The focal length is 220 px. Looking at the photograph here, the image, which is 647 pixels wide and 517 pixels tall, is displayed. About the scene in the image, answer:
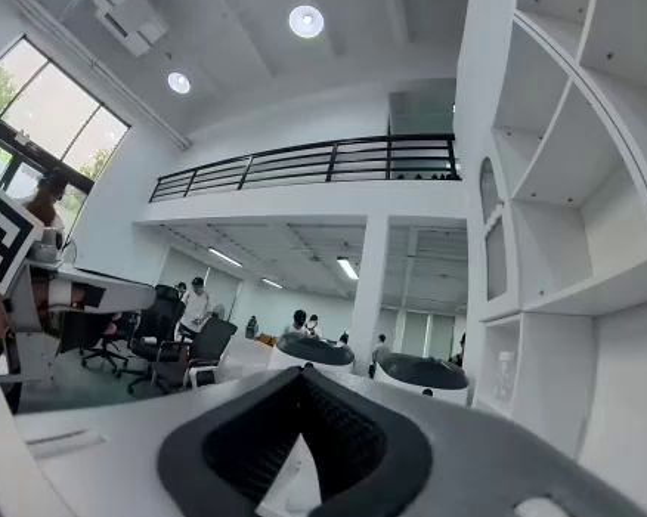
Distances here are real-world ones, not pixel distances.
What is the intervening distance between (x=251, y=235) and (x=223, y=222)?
902 mm

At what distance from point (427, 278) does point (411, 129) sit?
9.059 feet

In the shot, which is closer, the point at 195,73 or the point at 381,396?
the point at 381,396

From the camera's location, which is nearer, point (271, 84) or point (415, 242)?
point (415, 242)

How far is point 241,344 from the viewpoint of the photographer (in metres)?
1.972

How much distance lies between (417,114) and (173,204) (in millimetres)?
4620

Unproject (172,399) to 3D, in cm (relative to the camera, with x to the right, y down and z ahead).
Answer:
(-5.4, 5.2, 6.2)

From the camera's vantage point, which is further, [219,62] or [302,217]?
[219,62]

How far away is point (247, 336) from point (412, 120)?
21.233ft

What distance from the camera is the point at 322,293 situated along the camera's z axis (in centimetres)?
590.9

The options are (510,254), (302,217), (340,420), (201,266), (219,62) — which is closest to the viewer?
(340,420)

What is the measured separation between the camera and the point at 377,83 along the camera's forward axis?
3.032m

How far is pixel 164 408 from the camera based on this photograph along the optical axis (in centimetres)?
5.6

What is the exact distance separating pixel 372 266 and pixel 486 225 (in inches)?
52.84

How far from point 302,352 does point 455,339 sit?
5917 mm

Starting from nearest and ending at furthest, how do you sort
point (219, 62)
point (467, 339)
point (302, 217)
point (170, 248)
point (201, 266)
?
1. point (467, 339)
2. point (302, 217)
3. point (219, 62)
4. point (170, 248)
5. point (201, 266)

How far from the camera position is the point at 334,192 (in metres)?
2.472

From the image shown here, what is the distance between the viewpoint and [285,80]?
3564 mm

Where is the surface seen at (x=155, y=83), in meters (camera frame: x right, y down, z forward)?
(-3.560, -3.867, 3.296)

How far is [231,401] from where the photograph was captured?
0.070 metres

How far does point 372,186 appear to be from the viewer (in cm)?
234.6

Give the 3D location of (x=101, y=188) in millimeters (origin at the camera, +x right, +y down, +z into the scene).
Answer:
(-4294, -1393, 3023)

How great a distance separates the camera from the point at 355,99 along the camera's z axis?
3339 mm
